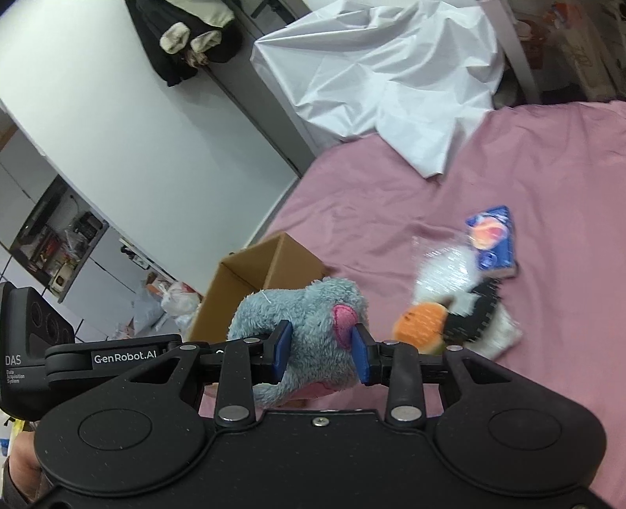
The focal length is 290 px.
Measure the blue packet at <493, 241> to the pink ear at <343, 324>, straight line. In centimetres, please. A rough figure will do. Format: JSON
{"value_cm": 21}

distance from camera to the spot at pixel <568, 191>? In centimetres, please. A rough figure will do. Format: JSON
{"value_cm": 23}

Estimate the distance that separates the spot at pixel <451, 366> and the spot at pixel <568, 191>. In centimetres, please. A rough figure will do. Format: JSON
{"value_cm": 30}

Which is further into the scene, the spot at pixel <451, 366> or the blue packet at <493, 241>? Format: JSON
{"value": "blue packet at <493, 241>"}

